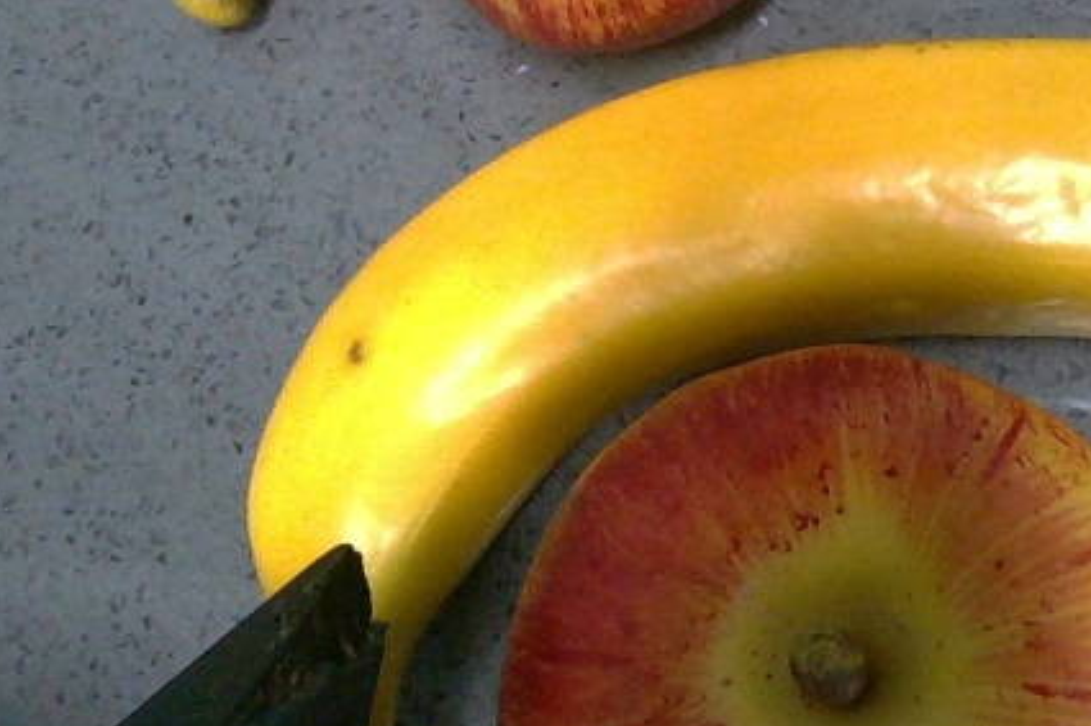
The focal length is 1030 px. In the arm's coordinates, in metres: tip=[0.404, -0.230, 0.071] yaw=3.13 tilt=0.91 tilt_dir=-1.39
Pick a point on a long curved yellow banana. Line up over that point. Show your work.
Long curved yellow banana: at (894, 224)
Where the gripper would land: (774, 556)
Gap right in the picture: about 0.014 m
Gap up in the picture: about 0.042 m
Picture right, in the arm's axes = (cos(yaw), sin(yaw)) = (cos(3.13), sin(3.13)) = (-1.000, 0.012)
Picture up, in the arm's axes = (-sin(yaw), cos(yaw)) = (-0.012, -1.000)
Move = gap right * picture right + gap up * picture up = 0.014 * (-1.000, 0.012) + 0.042 * (-0.012, -1.000) = (-0.015, -0.042) m
New position = tip + move = (0.404, -0.230) + (-0.015, -0.042) = (0.389, -0.272) m
Length of the move = sqrt((-0.015)^2 + (-0.042)^2) = 0.045 m
Lined up before moving (within 0.02 m)? 0.045 >= 0.02, so no
